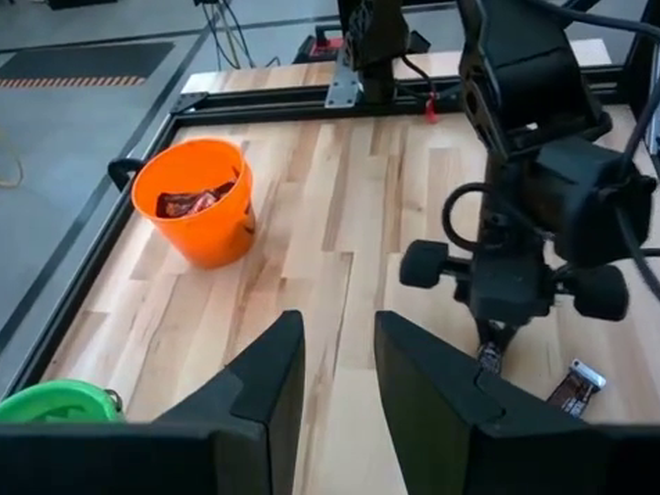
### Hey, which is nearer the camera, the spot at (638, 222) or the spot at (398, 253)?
The spot at (638, 222)

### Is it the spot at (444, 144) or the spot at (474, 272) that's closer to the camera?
The spot at (474, 272)

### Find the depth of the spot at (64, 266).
1851 millimeters

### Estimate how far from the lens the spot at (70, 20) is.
3674 millimeters

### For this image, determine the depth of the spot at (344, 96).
761 millimeters

